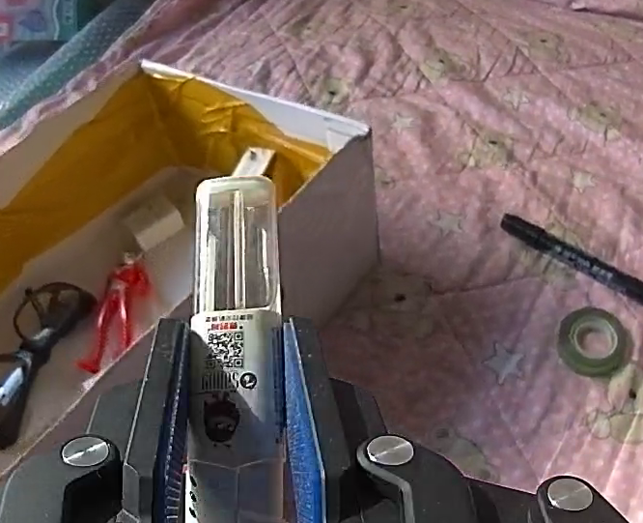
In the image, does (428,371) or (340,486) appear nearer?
(340,486)

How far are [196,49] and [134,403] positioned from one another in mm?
658

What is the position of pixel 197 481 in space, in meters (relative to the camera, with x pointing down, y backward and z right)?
(0.043, -0.107, -0.022)

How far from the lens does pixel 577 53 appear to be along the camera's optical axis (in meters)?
0.573

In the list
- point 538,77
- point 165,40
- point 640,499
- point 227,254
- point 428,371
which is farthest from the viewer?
point 165,40

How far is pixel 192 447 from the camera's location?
110 millimetres

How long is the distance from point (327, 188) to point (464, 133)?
0.767ft

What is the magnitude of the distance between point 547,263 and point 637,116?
8.51 inches

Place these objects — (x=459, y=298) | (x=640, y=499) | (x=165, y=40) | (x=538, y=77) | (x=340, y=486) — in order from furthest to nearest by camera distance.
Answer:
(x=165, y=40)
(x=538, y=77)
(x=459, y=298)
(x=640, y=499)
(x=340, y=486)

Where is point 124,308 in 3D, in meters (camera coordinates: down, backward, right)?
(0.036, -0.408, -0.139)

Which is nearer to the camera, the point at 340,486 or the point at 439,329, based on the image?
the point at 340,486

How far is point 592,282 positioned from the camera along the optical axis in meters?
0.401

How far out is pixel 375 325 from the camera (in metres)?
0.403

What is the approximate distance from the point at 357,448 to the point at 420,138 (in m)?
0.464

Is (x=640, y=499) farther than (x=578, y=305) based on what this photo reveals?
No

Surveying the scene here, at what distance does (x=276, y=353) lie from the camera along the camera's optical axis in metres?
0.118

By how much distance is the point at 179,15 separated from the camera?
0.716 metres

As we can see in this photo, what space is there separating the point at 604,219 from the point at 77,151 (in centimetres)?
42.3

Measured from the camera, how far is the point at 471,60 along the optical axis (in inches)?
23.00

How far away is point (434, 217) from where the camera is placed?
1.512ft

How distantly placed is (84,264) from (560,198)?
0.392m

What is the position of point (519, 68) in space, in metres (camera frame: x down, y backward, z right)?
(-0.191, -0.569, 0.210)

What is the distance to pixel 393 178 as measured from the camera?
0.496m
